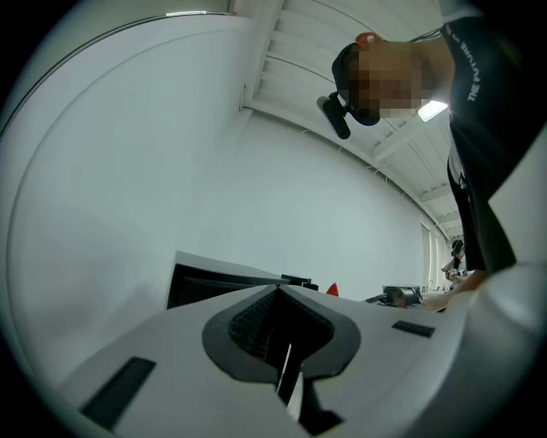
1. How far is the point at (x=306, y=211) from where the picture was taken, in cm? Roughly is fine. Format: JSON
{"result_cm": 125}
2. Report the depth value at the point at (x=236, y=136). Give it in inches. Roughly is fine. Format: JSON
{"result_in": 48}
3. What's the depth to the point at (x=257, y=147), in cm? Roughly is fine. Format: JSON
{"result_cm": 128}
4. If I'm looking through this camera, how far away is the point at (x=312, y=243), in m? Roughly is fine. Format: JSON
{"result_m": 1.19}
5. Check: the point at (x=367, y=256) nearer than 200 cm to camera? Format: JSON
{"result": true}
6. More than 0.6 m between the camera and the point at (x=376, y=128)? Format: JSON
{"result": true}
